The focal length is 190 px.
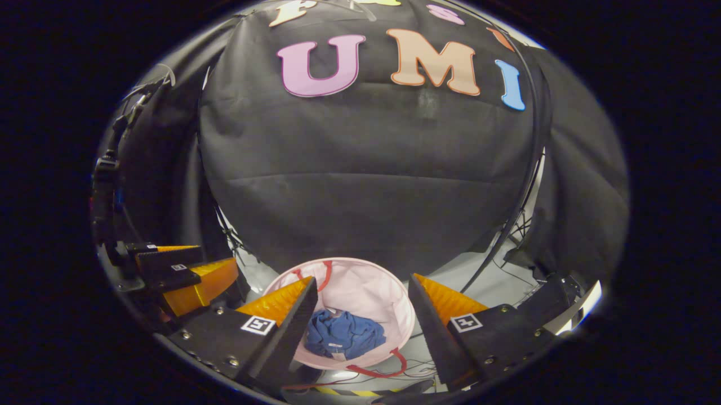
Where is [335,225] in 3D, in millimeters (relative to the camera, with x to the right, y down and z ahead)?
(-102, 80, 675)

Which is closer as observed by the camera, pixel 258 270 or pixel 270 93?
pixel 270 93

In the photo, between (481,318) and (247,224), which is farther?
(247,224)

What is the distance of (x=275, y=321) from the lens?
0.226 feet

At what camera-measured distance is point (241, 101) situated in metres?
0.39

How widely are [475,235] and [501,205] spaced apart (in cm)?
23.9

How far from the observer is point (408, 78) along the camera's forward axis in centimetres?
40.4

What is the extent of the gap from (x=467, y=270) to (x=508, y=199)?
74.5 cm

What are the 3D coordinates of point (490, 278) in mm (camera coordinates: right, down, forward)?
(1003, 634, 1033)

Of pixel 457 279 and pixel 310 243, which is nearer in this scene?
pixel 310 243

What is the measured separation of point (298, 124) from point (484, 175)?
0.71m

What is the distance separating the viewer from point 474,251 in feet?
4.01

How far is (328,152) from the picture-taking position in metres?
0.53

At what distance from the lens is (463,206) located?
0.67m

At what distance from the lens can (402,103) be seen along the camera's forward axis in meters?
0.46

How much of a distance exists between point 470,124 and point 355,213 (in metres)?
0.56

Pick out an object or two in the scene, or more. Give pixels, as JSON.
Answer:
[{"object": "round pale-pink fabric laundry hamper", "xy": [366, 275]}, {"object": "crumpled blue fabric garment", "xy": [343, 334]}]

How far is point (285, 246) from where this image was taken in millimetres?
708
